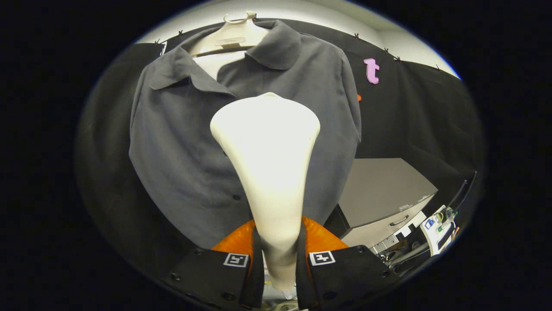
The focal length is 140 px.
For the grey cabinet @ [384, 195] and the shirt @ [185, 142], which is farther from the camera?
grey cabinet
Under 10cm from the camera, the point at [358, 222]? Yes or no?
No.
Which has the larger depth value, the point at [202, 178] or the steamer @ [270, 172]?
point at [202, 178]
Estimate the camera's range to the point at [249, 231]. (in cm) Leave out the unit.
10.9
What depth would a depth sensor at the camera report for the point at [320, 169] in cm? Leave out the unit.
25.8
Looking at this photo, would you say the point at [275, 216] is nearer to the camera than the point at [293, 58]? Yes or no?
Yes.
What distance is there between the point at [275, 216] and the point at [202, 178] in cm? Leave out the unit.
17.9
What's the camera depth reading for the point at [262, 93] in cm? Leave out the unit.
18.6
